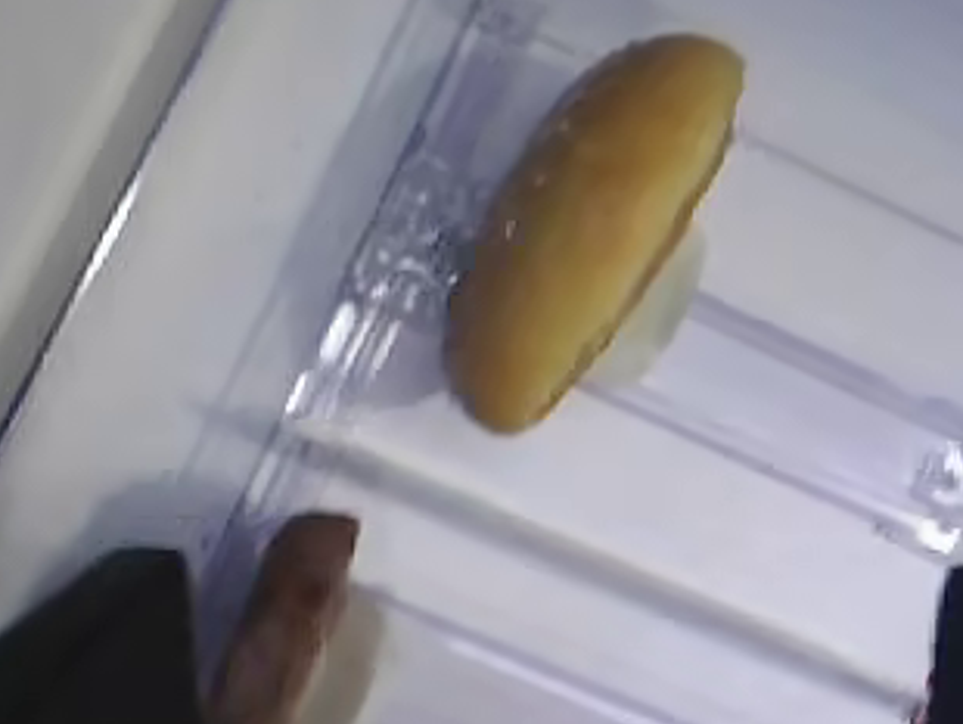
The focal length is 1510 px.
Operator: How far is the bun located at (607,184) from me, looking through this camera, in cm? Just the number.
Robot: 28.2
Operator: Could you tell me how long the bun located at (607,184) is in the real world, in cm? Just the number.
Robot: 8.6
